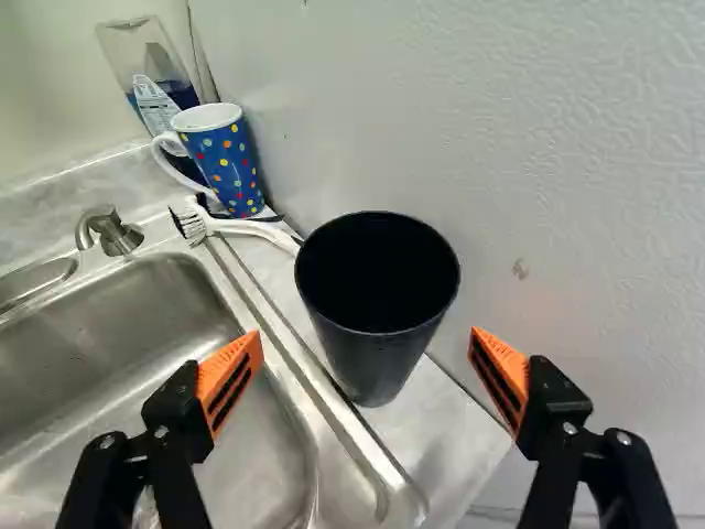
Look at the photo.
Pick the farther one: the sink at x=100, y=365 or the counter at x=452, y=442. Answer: sink
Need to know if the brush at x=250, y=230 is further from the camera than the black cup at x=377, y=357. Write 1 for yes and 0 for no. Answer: 1
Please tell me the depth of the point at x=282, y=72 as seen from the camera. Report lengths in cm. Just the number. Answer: 23.4
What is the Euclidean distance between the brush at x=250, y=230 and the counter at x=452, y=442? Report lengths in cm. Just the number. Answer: 35.6
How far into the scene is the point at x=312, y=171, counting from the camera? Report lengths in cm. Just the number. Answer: 28.4
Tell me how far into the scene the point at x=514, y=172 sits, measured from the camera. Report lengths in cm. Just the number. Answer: 12.2
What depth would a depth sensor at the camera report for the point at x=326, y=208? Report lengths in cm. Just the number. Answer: 30.2
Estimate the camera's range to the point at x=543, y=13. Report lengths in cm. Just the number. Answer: 8.7
